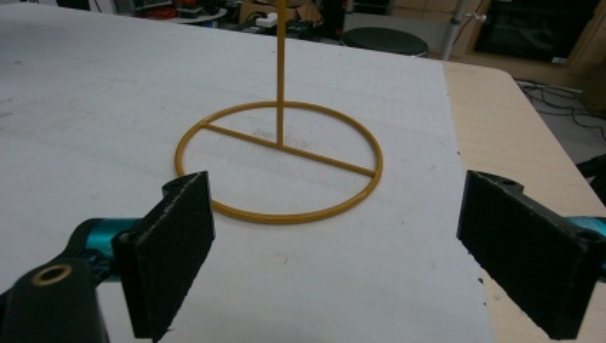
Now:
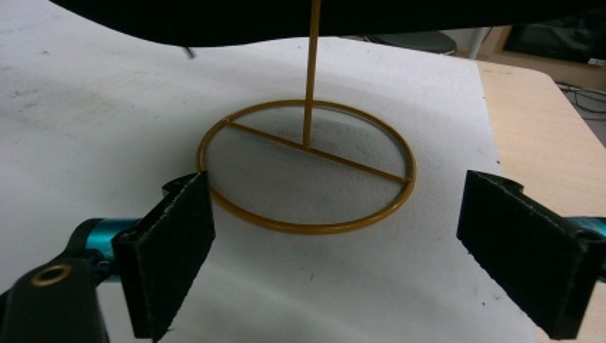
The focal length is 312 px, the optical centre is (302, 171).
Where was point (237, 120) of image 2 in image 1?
[214, 122]
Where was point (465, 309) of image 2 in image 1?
[424, 282]
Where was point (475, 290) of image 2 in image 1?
[434, 266]
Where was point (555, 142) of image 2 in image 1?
[512, 133]
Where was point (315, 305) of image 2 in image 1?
[288, 285]
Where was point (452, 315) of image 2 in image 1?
[413, 287]
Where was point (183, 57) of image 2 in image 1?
[159, 64]
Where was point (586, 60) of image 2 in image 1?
[550, 59]
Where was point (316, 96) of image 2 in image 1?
[288, 98]
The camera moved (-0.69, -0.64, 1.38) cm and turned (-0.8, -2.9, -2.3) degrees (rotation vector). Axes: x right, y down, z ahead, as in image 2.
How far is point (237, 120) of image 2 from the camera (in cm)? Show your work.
In image 1: (214, 122)
Lens distortion: small
Without the rotation = (214, 122) rotated by (0.8, 2.9, 2.3) degrees = (233, 115)
Disparity in y = 115 - 120 = -5 px, too small to triangulate
Depth ≈ 26.3 cm
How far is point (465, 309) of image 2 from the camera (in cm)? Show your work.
In image 1: (424, 282)
Lens distortion: small
Without the rotation = (424, 282) rotated by (0.8, 2.9, 2.3) degrees = (437, 285)
Disparity in x = 437 - 465 = -28 px
Pixels from centre = 437 - 302 = 135 px
Depth = (focal length × move right - pixels from centre × move ahead) / disparity = (312 × (-0.69) - 135 × 1.38) / (-28) = (-215.28 - 186.3) / (-28) = -401.58 / (-28) = 14.3 cm
